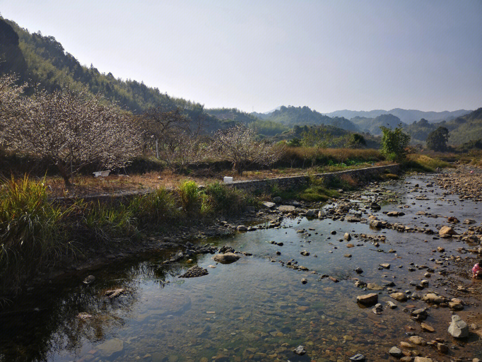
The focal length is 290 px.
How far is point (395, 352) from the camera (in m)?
3.898
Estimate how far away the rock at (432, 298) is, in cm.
525.4
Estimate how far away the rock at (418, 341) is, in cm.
416.0
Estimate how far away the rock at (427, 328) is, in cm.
443.0
